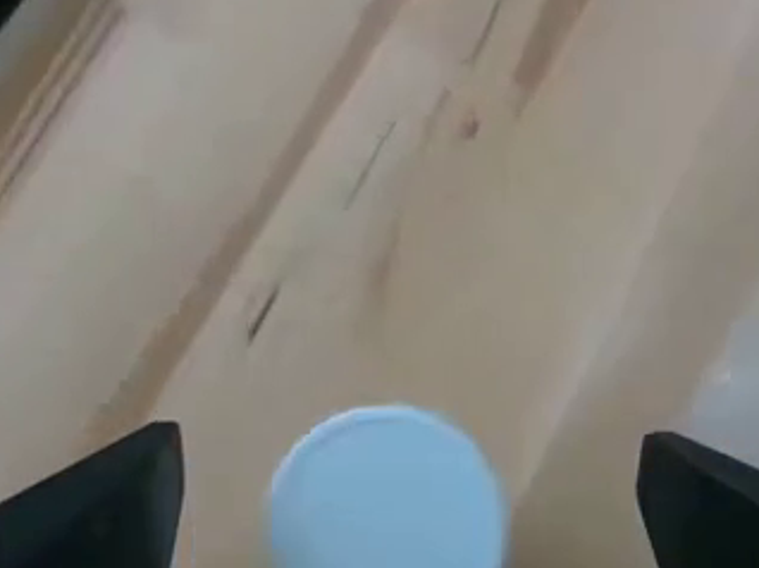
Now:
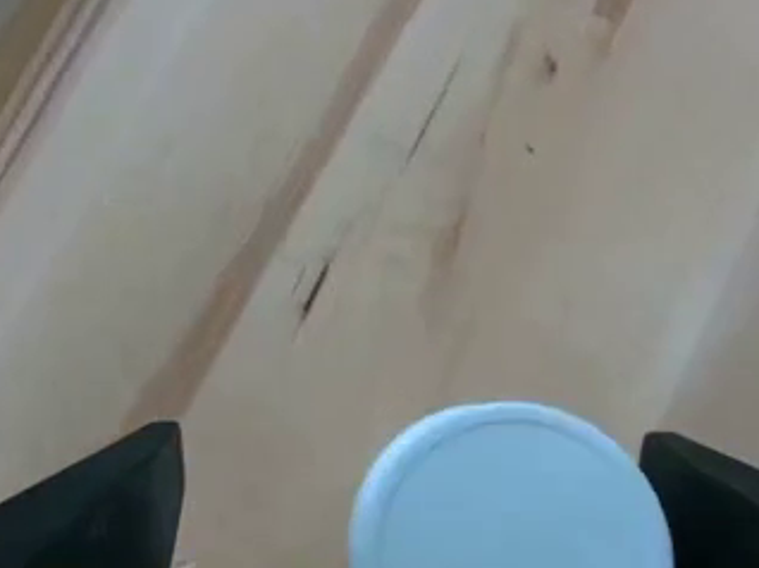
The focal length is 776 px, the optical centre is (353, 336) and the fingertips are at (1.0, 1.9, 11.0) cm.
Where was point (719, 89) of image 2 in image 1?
[614, 150]
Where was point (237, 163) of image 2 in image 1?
[200, 201]
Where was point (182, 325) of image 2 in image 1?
[147, 341]
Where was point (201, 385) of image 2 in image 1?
[161, 394]
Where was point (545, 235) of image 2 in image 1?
[461, 272]
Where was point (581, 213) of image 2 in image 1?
[492, 254]
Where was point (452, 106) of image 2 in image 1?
[386, 158]
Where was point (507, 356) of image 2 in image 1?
[424, 376]
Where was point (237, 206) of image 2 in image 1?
[199, 238]
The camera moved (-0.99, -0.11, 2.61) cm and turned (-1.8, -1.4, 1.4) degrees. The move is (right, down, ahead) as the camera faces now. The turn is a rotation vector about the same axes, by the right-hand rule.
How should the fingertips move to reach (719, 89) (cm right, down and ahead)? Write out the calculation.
Match in image 1: (614, 150)
Lens distortion: small
Without the rotation = (614, 150) rotated by (1.8, 1.4, -1.4) degrees = (633, 116)
Disparity in x = 633 - 719 = -86 px
Pixels from centre = 633 - 353 = 280 px
Depth = (focal length · move right - pixels from centre · move ahead) / disparity = (776 · (-0.99) - 280 · 2.61) / (-86) = (-768.24 - 730.8) / (-86) = -1499.04 / (-86) = 17.4 cm
Right of the camera = (x - centre x) · depth / focal length = (719 - 353) · 17.4 / 776 = 8.2 cm
Down from the camera = (y - centre y) · depth / focal length = (89 - 336) · 17.4 / 776 = -5.5 cm
From the fingertips = (right, down, depth) - fingertips = (8.2, -5.5, 17.4) - (1.0, 1.9, 11.0) = (7.2, -7.4, 6.4) cm
Between the fingers? no
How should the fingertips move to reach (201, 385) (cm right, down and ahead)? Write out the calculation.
Match in image 1: (161, 394)
Lens distortion: small, but the shift is too small to rely on once the turn is undone
Depth by eye ≈ 16.5 cm
Right of the camera = (x - centre x) · depth / focal length = (201 - 353) · 16.5 / 776 = -3.2 cm
Down from the camera = (y - centre y) · depth / focal length = (385 - 336) · 16.5 / 776 = 1.0 cm
From the fingertips = (right, down, depth) - fingertips = (-3.2, 1.0, 16.5) - (1.0, 1.9, 11.0) = (-4.2, -0.9, 5.5) cm
Between the fingers? no
